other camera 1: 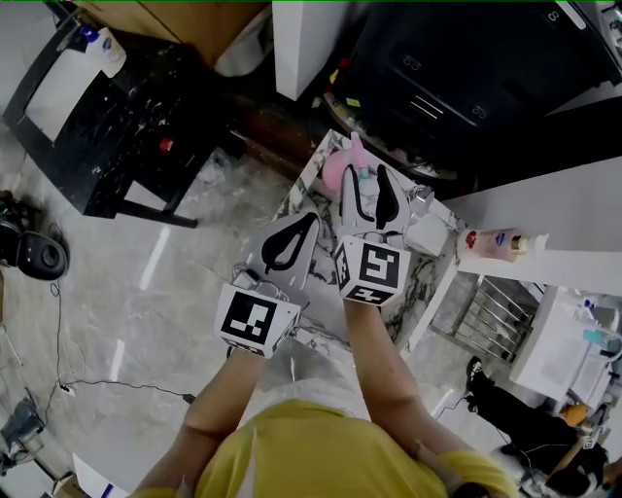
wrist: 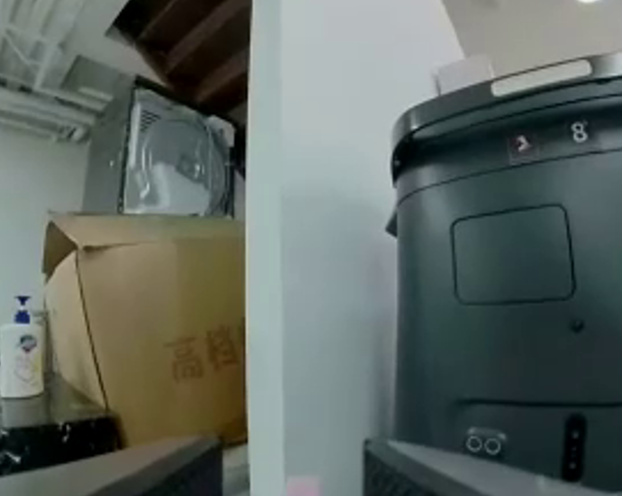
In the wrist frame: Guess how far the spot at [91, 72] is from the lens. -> About 214.1 centimetres
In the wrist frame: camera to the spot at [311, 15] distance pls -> About 75.6 centimetres
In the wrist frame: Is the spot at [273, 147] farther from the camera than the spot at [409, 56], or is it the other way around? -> The spot at [409, 56]
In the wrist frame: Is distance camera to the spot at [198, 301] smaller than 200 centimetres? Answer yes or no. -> Yes
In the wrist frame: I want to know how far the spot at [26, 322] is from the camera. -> About 55.5 centimetres
